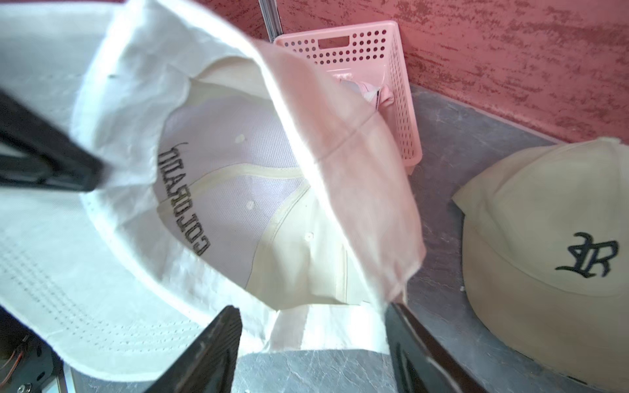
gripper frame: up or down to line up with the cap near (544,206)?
Move down.
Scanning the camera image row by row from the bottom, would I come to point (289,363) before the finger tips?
Yes.
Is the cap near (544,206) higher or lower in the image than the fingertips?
The cap near (544,206) is higher in the image.
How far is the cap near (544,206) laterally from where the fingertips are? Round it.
Best guess: 0.25 m right.
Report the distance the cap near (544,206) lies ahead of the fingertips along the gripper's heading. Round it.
0.14 m.
